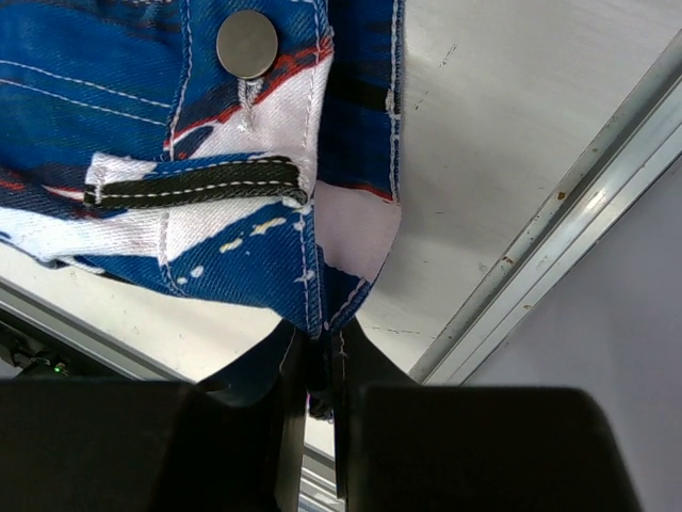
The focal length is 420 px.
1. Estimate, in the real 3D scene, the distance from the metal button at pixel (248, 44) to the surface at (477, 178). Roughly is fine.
Approx. 0.09 m.
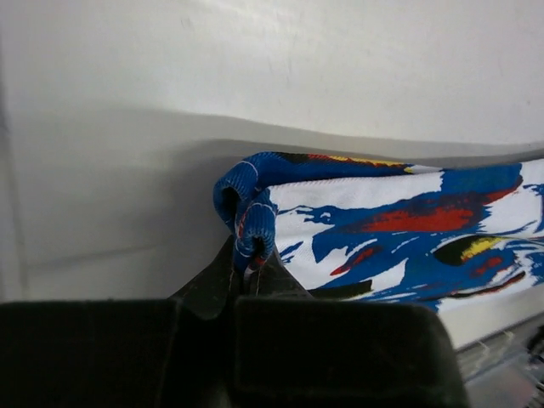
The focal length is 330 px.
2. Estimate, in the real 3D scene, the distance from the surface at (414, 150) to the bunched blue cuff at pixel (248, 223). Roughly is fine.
Approx. 0.13 m.
